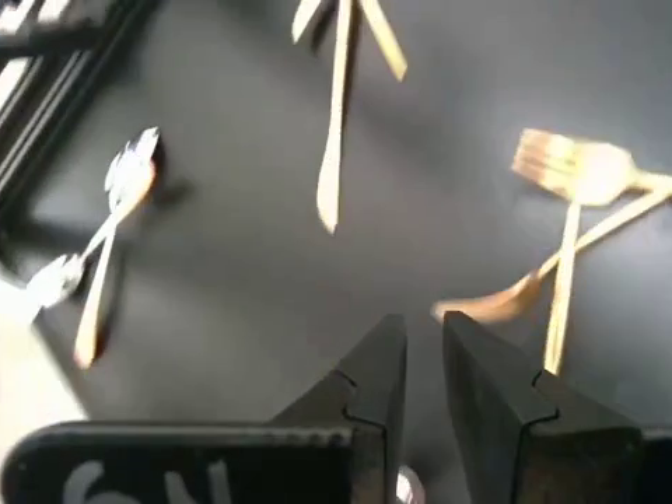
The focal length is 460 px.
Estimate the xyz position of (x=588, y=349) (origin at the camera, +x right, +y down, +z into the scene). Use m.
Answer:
(0.133, 0.051, 0.227)

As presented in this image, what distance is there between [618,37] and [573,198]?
0.320 feet

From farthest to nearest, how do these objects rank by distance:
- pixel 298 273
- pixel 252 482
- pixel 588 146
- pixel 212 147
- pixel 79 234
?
pixel 79 234, pixel 212 147, pixel 298 273, pixel 588 146, pixel 252 482

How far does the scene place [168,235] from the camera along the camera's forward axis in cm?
38.0

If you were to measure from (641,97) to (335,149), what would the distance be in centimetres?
18.8

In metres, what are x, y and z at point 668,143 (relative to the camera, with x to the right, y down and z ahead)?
(0.175, -0.057, 0.224)

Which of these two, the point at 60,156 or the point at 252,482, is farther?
the point at 60,156

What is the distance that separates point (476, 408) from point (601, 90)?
240mm

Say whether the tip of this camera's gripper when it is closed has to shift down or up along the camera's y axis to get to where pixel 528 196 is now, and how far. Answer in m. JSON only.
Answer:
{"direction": "up", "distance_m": 0.051}

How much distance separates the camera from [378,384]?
0.228ft

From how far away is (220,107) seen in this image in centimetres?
37.5

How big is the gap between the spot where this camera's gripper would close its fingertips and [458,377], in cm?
2.1

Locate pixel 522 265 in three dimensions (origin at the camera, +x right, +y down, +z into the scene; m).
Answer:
(0.106, 0.008, 0.248)

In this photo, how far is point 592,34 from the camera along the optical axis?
250 mm

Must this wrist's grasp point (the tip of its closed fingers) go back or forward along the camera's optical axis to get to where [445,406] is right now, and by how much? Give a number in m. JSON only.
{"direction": "forward", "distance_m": 0.150}

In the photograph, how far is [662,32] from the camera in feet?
0.76

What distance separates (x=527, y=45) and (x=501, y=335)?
0.17 meters

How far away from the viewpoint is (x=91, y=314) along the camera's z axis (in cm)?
39.3

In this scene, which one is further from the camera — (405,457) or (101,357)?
(101,357)

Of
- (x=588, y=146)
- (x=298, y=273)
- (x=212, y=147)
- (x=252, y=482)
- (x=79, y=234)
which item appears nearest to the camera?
(x=252, y=482)

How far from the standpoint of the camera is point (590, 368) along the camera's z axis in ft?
0.74

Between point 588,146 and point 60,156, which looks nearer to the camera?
point 588,146

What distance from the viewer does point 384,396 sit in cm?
6.6

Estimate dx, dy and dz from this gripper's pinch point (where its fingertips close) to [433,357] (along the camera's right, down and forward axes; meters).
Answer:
(0.037, 0.043, 0.157)

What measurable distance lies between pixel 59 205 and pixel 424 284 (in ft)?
1.19

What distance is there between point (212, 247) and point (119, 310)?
0.11 m

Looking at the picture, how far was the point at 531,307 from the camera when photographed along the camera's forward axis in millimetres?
242
